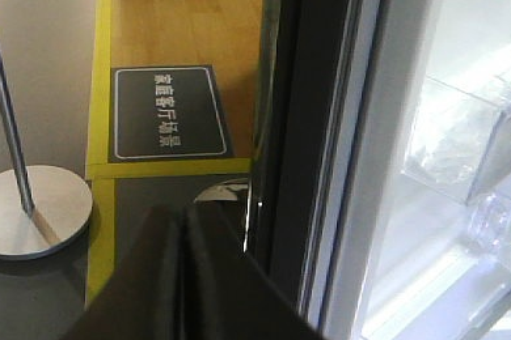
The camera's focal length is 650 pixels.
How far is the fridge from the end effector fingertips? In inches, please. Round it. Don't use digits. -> Fifteen inches
